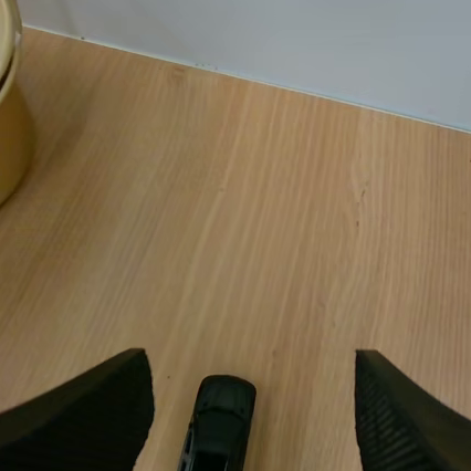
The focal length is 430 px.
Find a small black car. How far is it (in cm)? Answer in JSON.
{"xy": [212, 439], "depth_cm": 18.2}
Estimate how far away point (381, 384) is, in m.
0.099
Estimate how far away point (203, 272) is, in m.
0.238
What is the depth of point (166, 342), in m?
0.219
